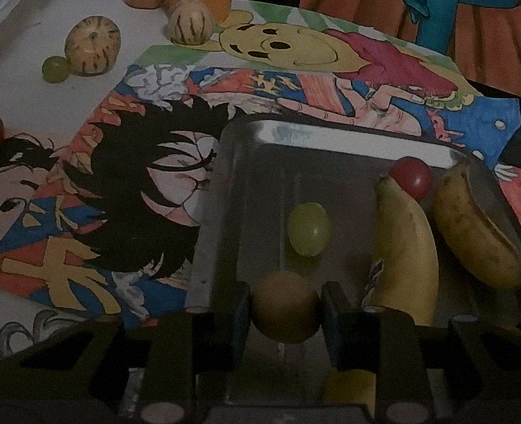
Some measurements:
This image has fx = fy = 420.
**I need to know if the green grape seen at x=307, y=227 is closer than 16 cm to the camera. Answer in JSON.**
{"estimate": false}

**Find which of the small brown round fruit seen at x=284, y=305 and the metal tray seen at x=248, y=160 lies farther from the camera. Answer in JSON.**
{"estimate": "metal tray"}

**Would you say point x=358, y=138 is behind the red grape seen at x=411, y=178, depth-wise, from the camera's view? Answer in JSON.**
{"estimate": true}

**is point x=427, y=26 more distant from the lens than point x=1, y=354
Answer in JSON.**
{"estimate": true}

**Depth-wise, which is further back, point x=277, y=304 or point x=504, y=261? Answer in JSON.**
{"estimate": "point x=504, y=261"}

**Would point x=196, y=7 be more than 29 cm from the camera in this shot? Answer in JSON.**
{"estimate": true}

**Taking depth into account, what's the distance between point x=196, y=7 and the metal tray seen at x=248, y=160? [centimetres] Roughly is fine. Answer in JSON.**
{"estimate_cm": 22}

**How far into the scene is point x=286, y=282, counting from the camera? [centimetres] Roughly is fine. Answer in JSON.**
{"estimate_cm": 14}

